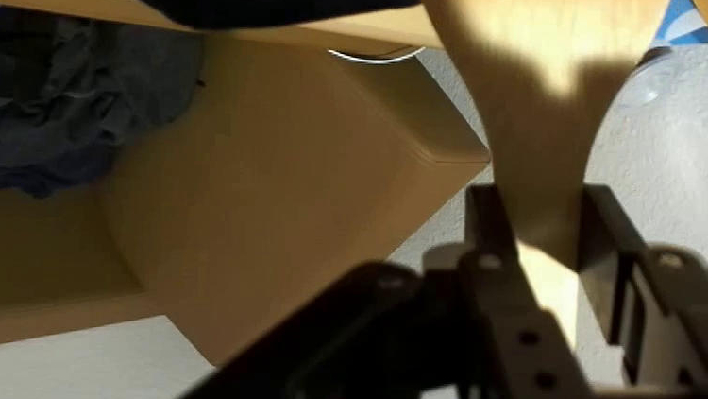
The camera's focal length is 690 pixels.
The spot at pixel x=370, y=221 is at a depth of 867 mm.
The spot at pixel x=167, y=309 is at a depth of 1179 mm.
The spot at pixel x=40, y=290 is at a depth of 1083 mm.
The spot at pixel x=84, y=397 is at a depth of 1148 mm.
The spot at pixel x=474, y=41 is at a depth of 146 mm.
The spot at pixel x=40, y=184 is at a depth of 1042 mm.
